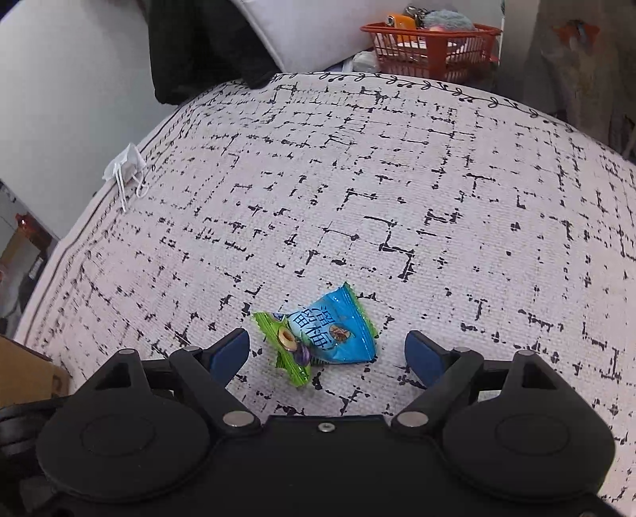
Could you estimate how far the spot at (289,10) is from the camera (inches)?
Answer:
11.0 inches
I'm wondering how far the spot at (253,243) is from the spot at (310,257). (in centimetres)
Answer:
4.7 centimetres
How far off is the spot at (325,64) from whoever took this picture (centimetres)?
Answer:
33.8 centimetres
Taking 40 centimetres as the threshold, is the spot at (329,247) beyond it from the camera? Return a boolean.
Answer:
False
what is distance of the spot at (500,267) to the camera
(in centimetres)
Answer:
16.0 centimetres
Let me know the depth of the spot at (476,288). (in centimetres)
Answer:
15.8 centimetres
